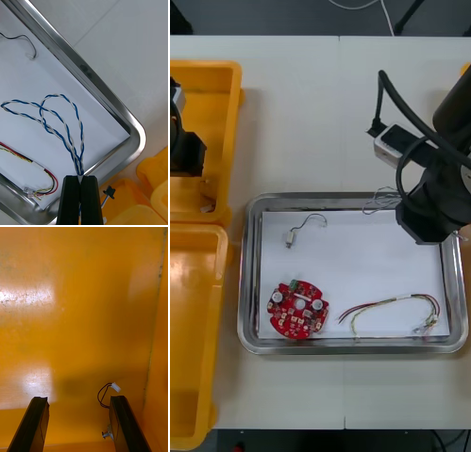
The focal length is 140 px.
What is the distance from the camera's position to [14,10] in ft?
0.614

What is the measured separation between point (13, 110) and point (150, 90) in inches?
8.71

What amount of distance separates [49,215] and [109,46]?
0.297 metres

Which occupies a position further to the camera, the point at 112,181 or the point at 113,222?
the point at 112,181

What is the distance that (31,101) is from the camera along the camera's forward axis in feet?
0.708

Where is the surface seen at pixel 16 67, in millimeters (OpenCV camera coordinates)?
(-97, -66, 205)

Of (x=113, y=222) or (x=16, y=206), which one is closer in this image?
(x=113, y=222)

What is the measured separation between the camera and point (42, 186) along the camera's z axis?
0.249m

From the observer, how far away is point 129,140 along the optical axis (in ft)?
0.730

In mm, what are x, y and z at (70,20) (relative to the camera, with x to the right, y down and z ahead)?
(-15, -131, 195)

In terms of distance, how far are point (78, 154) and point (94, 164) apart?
35mm

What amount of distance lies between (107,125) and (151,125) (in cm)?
7.7

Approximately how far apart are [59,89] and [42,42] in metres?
0.071

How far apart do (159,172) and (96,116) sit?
0.127 meters

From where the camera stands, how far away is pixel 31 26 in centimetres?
18.9

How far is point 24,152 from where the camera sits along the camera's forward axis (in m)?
0.234

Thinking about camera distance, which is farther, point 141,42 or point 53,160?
point 53,160

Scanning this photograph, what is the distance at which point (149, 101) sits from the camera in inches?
8.81

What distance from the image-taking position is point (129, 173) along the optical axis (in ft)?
0.822

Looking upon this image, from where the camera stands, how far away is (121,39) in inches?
7.94

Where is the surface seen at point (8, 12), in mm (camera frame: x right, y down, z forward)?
(-99, -138, 188)
